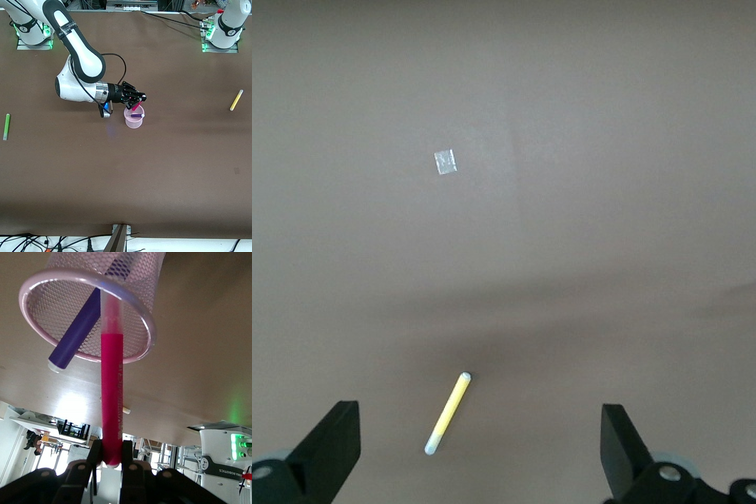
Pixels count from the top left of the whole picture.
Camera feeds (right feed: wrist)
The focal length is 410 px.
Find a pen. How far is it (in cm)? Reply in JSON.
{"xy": [448, 412], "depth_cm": 58.3}
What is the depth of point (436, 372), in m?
0.584
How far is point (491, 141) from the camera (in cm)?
54.5
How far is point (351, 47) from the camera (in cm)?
52.6
